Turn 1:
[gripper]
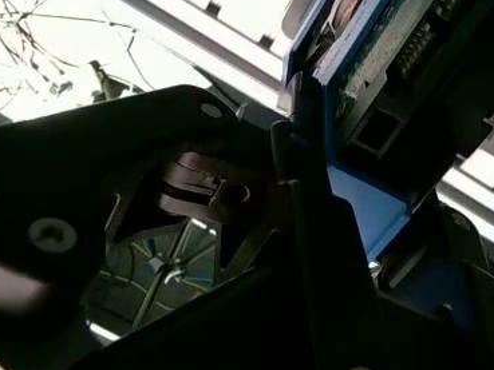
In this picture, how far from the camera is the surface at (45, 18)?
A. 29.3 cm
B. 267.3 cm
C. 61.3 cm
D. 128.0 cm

D.

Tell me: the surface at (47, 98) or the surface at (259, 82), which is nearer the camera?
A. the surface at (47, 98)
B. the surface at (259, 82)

B.

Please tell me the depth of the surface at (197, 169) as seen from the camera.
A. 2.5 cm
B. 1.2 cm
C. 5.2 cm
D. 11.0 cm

D.

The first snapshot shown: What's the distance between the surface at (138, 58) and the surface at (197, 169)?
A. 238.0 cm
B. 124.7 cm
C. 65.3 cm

B.

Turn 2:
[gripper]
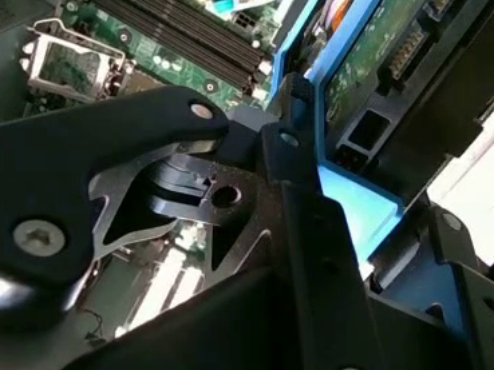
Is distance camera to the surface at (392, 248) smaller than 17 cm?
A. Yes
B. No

A.

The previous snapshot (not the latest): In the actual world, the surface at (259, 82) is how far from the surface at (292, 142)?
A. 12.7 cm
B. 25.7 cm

B.

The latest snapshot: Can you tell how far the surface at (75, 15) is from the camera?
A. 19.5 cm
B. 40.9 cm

B.

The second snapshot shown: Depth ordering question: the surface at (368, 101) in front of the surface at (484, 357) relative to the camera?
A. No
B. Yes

A.

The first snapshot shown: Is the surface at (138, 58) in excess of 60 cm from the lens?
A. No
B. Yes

B.

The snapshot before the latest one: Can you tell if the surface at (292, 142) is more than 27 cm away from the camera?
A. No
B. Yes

A.

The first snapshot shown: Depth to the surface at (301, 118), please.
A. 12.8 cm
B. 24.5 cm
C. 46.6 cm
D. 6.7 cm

A.

